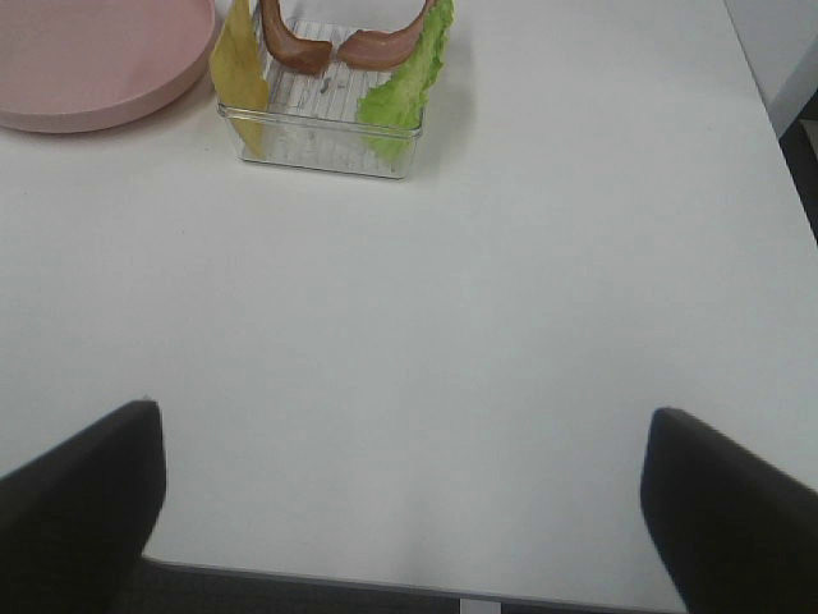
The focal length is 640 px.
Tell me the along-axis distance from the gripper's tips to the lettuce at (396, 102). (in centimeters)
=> about 34.2 centimeters
